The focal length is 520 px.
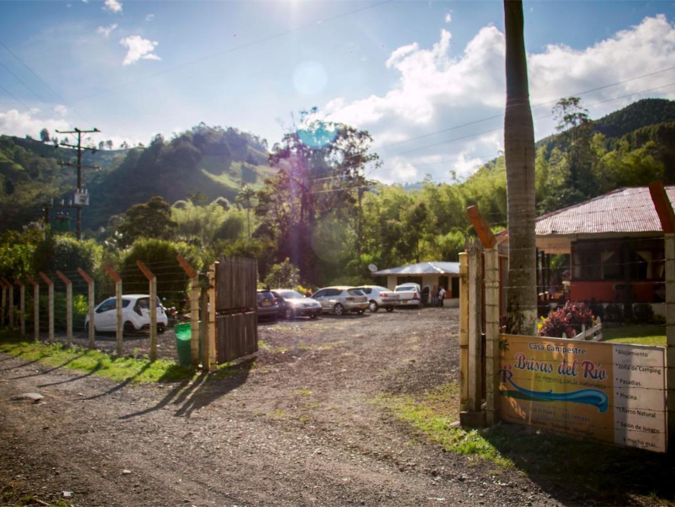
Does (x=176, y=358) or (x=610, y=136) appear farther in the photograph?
(x=610, y=136)

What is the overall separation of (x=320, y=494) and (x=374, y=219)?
48.4 metres

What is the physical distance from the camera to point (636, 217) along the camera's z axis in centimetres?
1700

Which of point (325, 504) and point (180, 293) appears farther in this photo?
point (180, 293)

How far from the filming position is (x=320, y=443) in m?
5.97

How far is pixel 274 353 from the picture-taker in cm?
1295

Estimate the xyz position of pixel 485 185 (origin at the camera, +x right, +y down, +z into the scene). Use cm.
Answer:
(1394, -636, 4914)

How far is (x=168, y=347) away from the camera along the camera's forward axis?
14.6m

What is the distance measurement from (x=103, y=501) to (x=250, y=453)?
1.63m

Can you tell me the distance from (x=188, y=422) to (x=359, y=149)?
49897 mm

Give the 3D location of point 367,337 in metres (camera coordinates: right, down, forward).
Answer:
(0.88, 2.51, 15.52)

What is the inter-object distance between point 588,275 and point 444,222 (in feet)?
114

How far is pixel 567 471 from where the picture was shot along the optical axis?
15.6 feet

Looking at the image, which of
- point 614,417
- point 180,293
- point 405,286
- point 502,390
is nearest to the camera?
point 614,417

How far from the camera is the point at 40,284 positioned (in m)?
22.1

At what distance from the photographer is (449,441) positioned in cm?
585

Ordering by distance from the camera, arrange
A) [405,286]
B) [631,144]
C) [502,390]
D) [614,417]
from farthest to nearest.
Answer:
1. [631,144]
2. [405,286]
3. [502,390]
4. [614,417]

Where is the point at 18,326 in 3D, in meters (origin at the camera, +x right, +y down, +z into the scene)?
(-12.67, 2.90, 20.64)

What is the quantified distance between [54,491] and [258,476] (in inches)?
69.3

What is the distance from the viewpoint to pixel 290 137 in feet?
173

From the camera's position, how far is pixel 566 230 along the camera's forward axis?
56.3ft

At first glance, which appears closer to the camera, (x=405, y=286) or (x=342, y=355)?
(x=342, y=355)

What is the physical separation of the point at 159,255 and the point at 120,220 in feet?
183
